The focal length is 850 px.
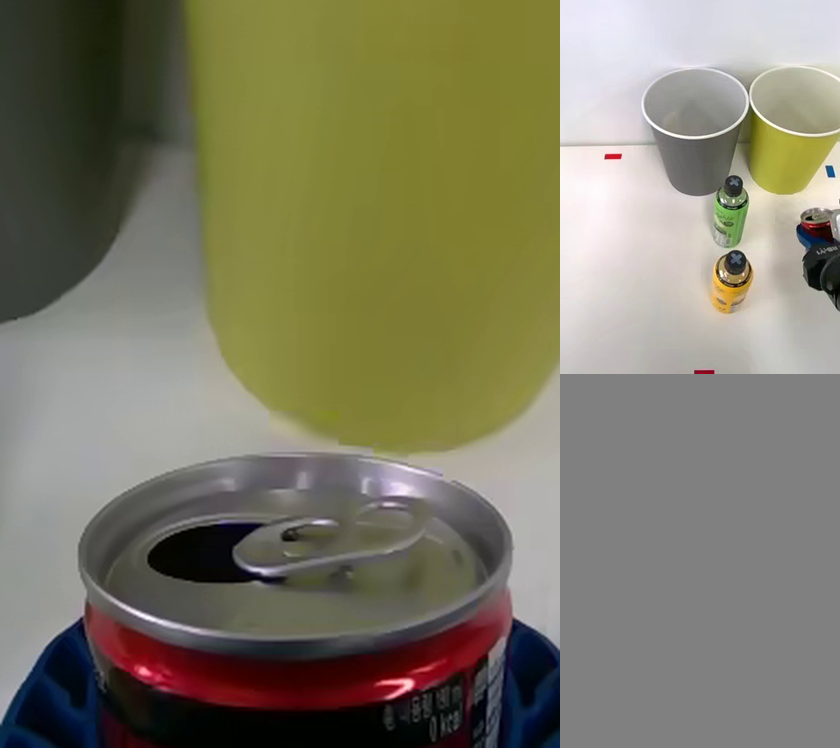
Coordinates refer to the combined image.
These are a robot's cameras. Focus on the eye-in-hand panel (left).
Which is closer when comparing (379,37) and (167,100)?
(379,37)

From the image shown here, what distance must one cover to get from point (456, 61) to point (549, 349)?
147 millimetres

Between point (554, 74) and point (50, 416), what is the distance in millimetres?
223

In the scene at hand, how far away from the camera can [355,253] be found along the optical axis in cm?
26.2

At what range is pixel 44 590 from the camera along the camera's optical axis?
28.8cm

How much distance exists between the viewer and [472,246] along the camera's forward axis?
0.824 ft

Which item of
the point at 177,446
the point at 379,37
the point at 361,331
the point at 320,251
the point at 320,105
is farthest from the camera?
the point at 177,446

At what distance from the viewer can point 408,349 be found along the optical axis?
0.956ft

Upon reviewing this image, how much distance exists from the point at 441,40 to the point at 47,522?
0.208 m

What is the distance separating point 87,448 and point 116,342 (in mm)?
55

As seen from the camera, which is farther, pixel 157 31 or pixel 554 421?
pixel 157 31

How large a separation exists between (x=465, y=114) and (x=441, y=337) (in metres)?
0.092

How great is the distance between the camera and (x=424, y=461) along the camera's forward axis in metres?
0.337

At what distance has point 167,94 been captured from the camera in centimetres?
42.4

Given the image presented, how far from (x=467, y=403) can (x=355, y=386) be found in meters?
0.045

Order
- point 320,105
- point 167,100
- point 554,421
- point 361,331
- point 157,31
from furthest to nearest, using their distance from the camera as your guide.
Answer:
1. point 167,100
2. point 157,31
3. point 554,421
4. point 361,331
5. point 320,105

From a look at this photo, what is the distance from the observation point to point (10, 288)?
0.351m

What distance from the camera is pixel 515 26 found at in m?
0.189

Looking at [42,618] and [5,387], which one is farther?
[5,387]

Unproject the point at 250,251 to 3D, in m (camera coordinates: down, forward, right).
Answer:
(-0.042, 0.289, -0.010)

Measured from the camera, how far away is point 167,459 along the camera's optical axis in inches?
12.84

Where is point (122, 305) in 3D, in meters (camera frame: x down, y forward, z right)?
(-0.030, 0.377, -0.069)

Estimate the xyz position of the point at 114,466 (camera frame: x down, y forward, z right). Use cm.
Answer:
(3.4, 32.2, -6.2)
